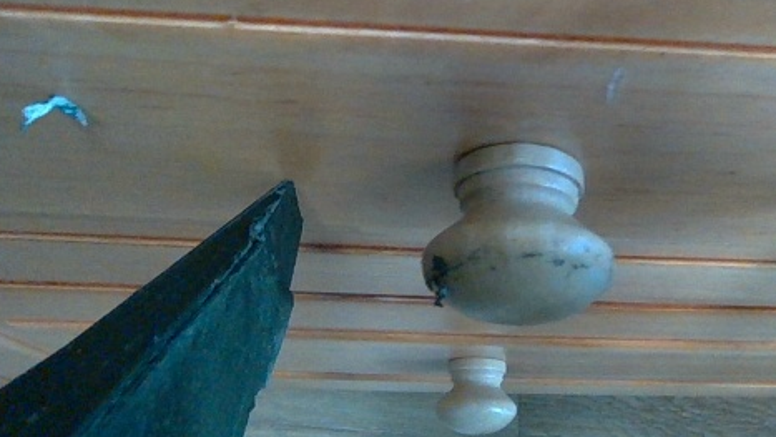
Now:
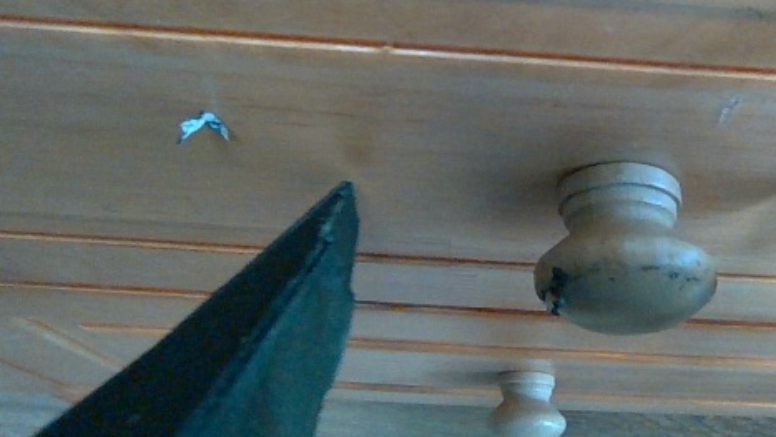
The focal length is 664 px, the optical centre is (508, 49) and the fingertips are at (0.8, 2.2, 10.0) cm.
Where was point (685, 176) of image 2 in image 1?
[586, 157]
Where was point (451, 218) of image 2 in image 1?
[354, 204]
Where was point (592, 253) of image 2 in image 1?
[472, 240]
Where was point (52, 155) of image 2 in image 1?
out of view
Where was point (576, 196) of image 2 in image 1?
[468, 180]
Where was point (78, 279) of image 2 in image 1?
out of view
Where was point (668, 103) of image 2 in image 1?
[549, 79]
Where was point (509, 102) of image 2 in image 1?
[373, 78]
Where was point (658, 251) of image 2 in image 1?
[542, 237]
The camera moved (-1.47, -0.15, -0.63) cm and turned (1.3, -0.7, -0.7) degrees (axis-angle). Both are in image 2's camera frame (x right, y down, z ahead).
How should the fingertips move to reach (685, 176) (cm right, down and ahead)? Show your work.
Same point in image 1: (586, 157)
Lens distortion: small
Without the rotation = (586, 157) rotated by (-1.3, 0.7, 0.7) degrees = (593, 174)
Parallax in x = 593 - 685 = -92 px
Pixels from centre = 593 - 508 = 85 px
Depth = (focal length * move right - pixels from centre * move ahead) / parallax = (664 * (-1.47) - 85 * (-0.63)) / (-92) = (-976.08 - (-53.55)) / (-92) = -922.53 / (-92) = 10.0 cm
Right of the camera = (x - centre x) * depth / focal length = (685 - 508) * 10.0 / 664 = 2.7 cm
Down from the camera = (y - centre y) * depth / focal length = (176 - 49) * 10.0 / 664 = 1.9 cm
From the fingertips = (right, down, depth) - fingertips = (2.7, 1.9, 10.0) - (0.8, 2.2, 10.0) = (1.9, -0.3, 0.0) cm
Would the fingertips close on that exact spot? yes
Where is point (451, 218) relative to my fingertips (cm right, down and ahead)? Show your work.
Same point in image 1: (354, 204)
Lens distortion: small
Without the rotation = (354, 204) rotated by (-1.3, 0.7, 0.7) degrees = (360, 218)
Parallax in x = 360 - 451 = -91 px
Pixels from centre = 360 - 508 = -148 px
Depth = (focal length * move right - pixels from centre * move ahead) / parallax = (664 * (-1.47) - (-148) * (-0.63)) / (-91) = (-976.08 - 93.24) / (-91) = -1069.32 / (-91) = 11.8 cm
Right of the camera = (x - centre x) * depth / focal length = (451 - 508) * 11.8 / 664 = -1.0 cm
Down from the camera = (y - centre y) * depth / focal length = (218 - 49) * 11.8 / 664 = 3.0 cm
From the fingertips = (right, down, depth) - fingertips = (-1.0, 3.0, 11.8) - (0.8, 2.2, 10.0) = (-1.8, 0.8, 1.8) cm
Would the fingertips close on that exact spot? maybe
